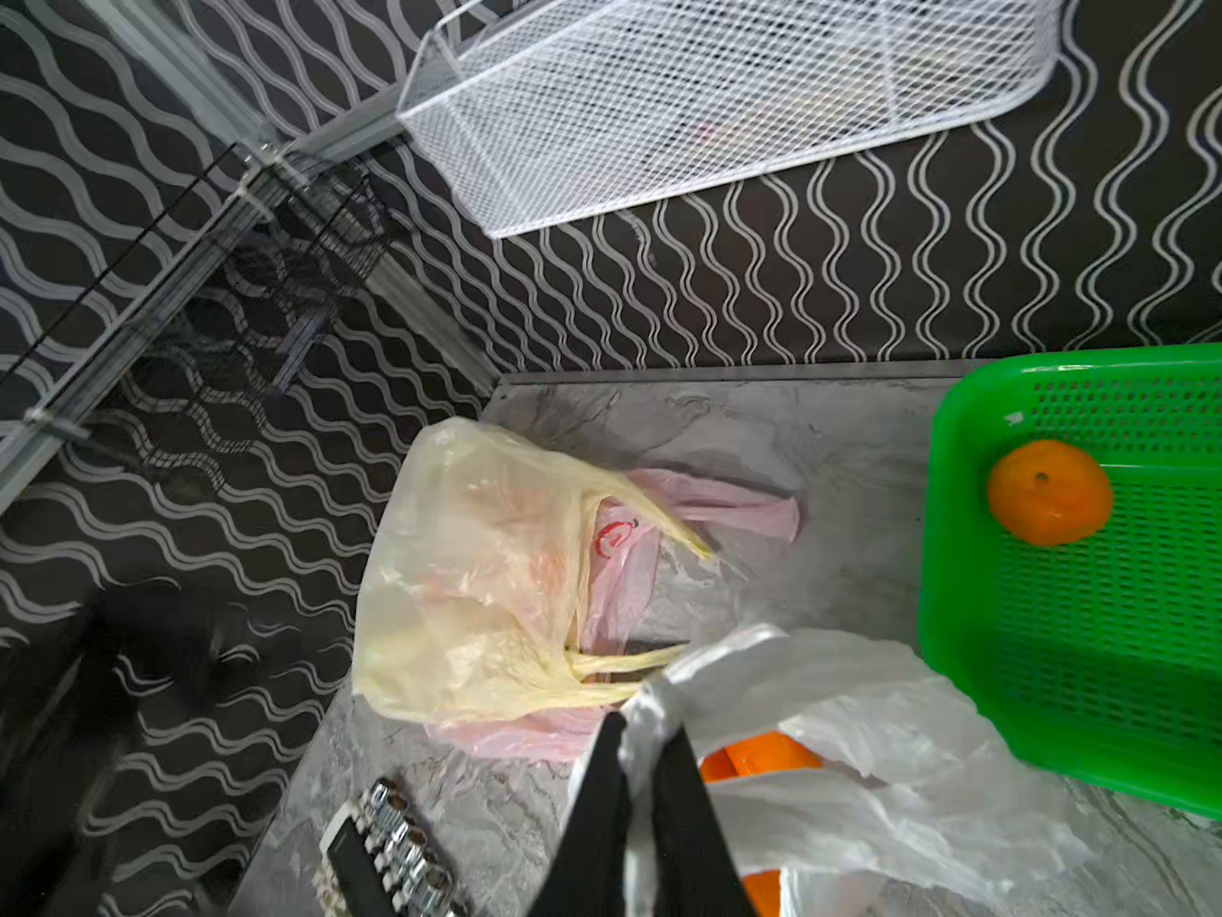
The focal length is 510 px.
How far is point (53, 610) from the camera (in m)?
0.504
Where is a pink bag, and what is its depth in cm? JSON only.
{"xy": [553, 733], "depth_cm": 49.2}
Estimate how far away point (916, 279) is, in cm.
50.4
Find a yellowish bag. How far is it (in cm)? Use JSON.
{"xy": [471, 600], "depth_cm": 58.6}
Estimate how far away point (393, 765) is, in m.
0.578
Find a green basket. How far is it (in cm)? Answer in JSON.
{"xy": [1107, 641], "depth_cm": 36.4}
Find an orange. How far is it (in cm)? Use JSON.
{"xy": [1052, 498], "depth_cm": 38.1}
